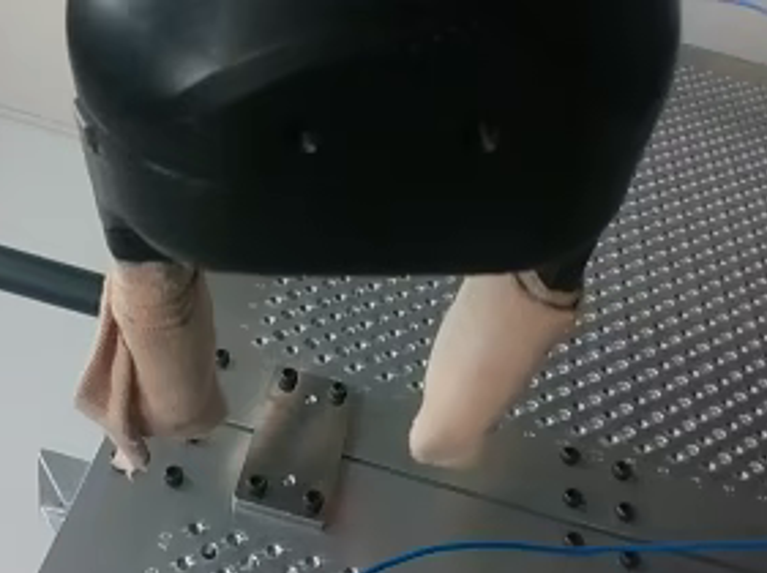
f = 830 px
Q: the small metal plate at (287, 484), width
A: 49 millimeters
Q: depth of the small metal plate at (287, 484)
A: 436 millimeters
